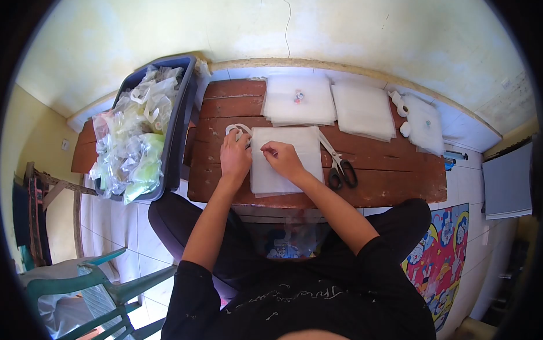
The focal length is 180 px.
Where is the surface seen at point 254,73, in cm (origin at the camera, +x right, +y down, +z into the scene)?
(-6.0, -34.5, 56.8)

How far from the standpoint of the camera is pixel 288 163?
422 mm

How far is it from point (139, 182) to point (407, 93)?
952 mm

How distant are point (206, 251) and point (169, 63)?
1.992 ft

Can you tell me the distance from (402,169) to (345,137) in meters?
0.239

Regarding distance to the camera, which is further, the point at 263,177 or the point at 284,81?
the point at 284,81

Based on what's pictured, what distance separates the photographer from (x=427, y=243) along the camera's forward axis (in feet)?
2.211

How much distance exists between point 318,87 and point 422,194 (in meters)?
0.541

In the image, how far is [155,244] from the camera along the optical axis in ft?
2.462

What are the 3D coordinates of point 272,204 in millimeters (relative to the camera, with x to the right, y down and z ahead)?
(4, 95, 492)

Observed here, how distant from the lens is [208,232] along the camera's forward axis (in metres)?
0.333

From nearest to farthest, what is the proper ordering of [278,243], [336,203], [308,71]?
[336,203] → [308,71] → [278,243]

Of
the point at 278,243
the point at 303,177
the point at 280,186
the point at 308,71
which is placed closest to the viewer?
the point at 303,177

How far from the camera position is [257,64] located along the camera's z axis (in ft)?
1.763

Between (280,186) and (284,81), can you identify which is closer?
(280,186)

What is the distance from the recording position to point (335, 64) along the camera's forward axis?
1.724ft

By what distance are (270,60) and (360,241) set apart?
60.4 cm

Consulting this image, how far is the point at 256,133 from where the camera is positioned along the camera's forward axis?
1.760 ft

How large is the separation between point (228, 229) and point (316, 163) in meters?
0.415

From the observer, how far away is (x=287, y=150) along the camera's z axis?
42.8 cm

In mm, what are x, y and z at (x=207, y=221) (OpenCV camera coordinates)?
(-135, 107, 347)

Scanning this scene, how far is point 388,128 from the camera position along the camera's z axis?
505mm
